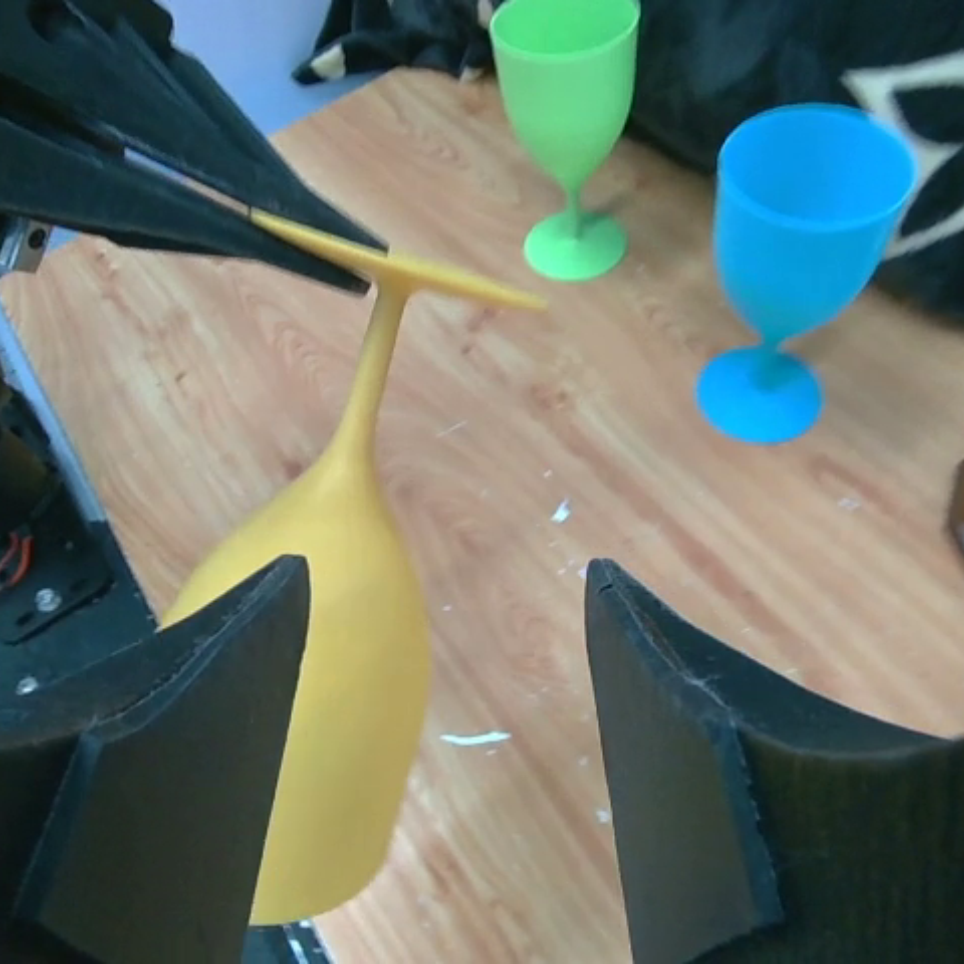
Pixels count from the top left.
Question: Scanning the photo from the right edge inward, does the green cup @ x=589, y=65 show up later than the blue goblet @ x=816, y=179? Format: JSON
Answer: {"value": "yes"}

Question: If the blue goblet @ x=816, y=179 were pushed toward the right edge of the photo, would it get horizontally farther from the green cup @ x=589, y=65? Format: JSON
Answer: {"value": "yes"}

